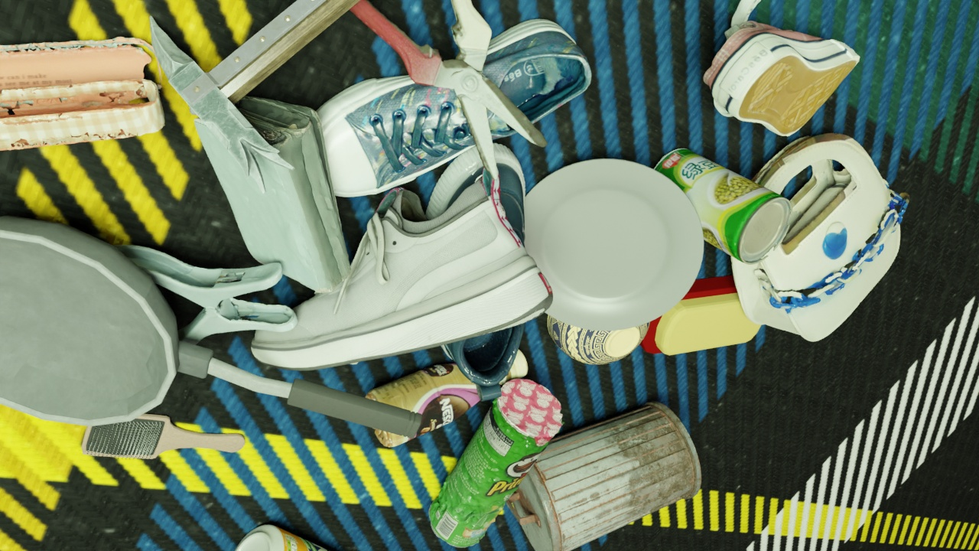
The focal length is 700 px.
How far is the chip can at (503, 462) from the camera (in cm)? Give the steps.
Opposite edges: (544, 386), (448, 543)
Real span across the view ≈ 19.8 cm
Apparent span = √((544 - 448)² + (543 - 386)²) = 184 px
Distance from the camera = focal length · real span / apparent span = 700 · 19.8 / 184 = 75.3 cm
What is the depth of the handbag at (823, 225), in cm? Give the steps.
Opposite edges: (851, 137), (788, 331)
Real span across the view ≈ 21.5 cm
Apparent span = √((851 - 788)² + (331 - 137)²) = 204 px
Distance from the camera = focal length · real span / apparent span = 700 · 21.5 / 204 = 73.8 cm
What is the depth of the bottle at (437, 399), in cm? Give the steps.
Opposite edges: (373, 431), (527, 364)
Real span across the view ≈ 16.8 cm
Apparent span = √((527 - 373)² + (431 - 364)²) = 168 px
Distance from the camera = focal length · real span / apparent span = 700 · 16.8 / 168 = 70.0 cm
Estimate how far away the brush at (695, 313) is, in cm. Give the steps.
Opposite edges: (641, 345), (760, 325)
Real span across the view ≈ 13.8 cm
Apparent span = √((760 - 641)² + (345 - 325)²) = 121 px
Distance from the camera = focal length · real span / apparent span = 700 · 13.8 / 121 = 79.8 cm
